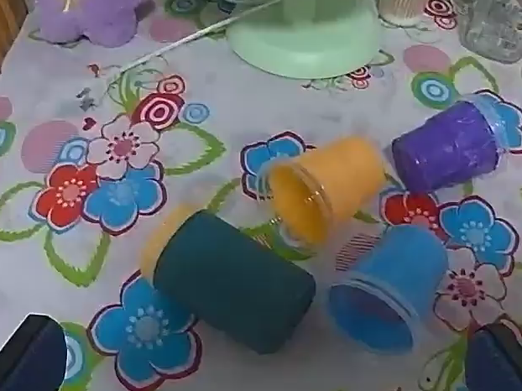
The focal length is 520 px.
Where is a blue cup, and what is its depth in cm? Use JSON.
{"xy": [408, 278], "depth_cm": 31.5}
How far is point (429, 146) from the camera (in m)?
0.398
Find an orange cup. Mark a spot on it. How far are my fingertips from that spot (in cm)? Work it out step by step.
Where the fingertips would meet: at (260, 310), depth ≈ 13.1 cm
Orange cup: at (320, 186), depth ≈ 35.1 cm
Ahead = object depth − fingertip depth = 35.1 − 13.1 = 22.0 cm
Right of the fingertips ≈ 4.0 cm
Down from the fingertips ≈ -2.7 cm
Total distance = √(ahead² + right² + down²) = √(22.0² + 4.0² + (-2.7)²) = 22.5 cm
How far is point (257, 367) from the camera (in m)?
0.343
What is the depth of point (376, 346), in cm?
35.0
